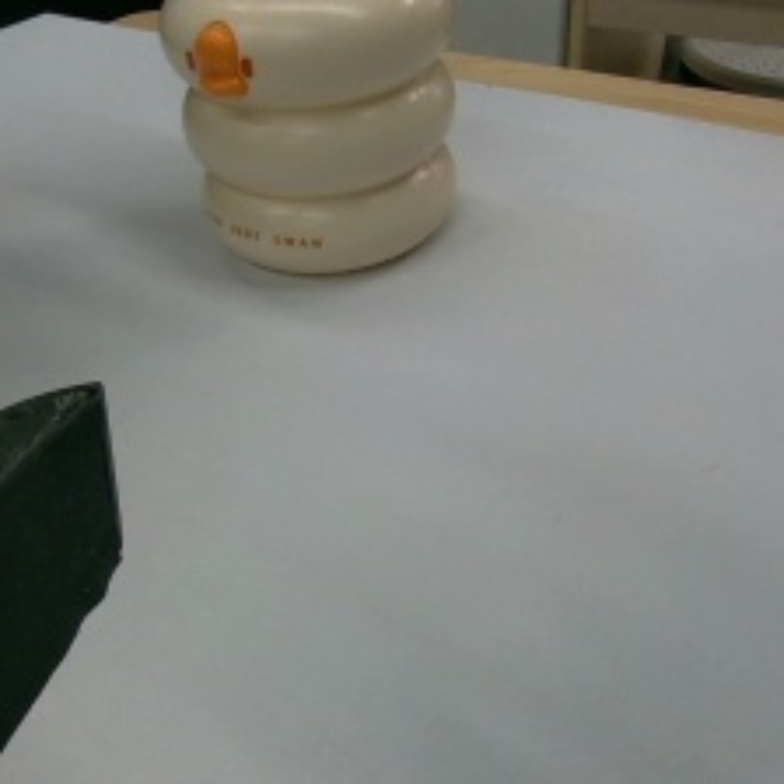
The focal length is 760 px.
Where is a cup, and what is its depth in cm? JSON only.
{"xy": [320, 103], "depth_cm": 24.6}
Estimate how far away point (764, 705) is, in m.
0.158
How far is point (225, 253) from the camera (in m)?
0.311
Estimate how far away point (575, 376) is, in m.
0.240
